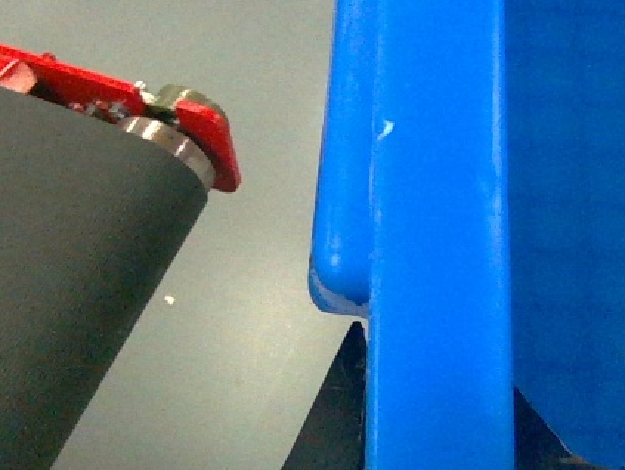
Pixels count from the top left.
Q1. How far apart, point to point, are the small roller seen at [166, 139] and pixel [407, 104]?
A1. 14.8 in

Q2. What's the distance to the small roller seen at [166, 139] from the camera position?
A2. 16.6 in

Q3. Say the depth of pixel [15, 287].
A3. 14.3 in

